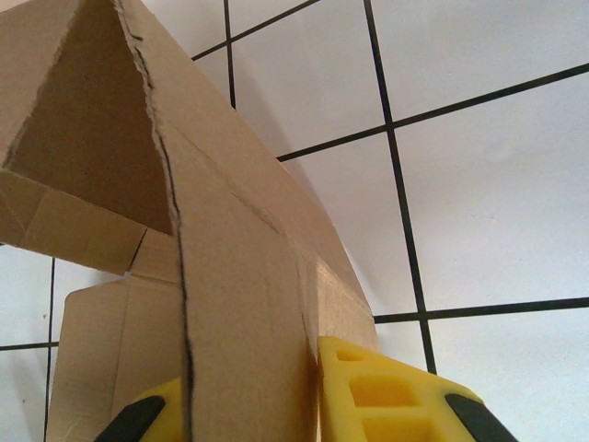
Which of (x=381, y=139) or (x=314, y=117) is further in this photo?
(x=314, y=117)

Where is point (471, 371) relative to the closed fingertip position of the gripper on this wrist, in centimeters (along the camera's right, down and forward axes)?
(7.8, 3.1, 6.9)

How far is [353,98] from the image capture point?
0.209 m

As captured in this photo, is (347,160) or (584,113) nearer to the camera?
(584,113)

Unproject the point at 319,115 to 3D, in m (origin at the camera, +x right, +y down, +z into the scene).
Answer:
(0.015, -0.065, 0.217)

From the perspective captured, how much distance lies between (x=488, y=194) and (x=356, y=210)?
2.53 inches

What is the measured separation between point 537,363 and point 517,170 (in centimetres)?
8.4

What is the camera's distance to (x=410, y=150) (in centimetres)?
19.0

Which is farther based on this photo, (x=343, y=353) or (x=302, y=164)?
(x=302, y=164)

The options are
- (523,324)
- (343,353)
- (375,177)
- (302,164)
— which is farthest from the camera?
(302,164)

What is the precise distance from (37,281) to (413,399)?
1.183ft

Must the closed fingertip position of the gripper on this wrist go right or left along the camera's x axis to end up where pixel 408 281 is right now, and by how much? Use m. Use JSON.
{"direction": "right", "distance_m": 0.055}

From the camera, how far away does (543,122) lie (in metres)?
0.164

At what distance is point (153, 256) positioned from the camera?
0.220 m

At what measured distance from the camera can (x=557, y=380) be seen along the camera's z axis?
5.82 inches

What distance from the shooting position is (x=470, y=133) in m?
0.177

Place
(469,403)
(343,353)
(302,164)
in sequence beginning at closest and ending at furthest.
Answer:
(469,403), (343,353), (302,164)

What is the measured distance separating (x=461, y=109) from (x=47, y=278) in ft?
1.134

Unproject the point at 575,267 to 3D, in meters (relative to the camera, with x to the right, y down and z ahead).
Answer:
(0.118, 0.018, 0.151)

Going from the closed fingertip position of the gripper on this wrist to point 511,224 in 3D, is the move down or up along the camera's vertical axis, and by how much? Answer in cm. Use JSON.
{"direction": "up", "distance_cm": 3.5}

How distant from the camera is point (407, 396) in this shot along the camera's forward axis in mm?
67

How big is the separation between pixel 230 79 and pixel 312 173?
99mm

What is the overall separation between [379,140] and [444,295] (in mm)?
87

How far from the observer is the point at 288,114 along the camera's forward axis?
227 millimetres

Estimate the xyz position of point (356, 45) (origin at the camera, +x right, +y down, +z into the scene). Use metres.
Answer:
(0.037, -0.106, 0.213)

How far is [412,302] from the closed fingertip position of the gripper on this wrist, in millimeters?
102

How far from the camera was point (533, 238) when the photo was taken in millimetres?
159
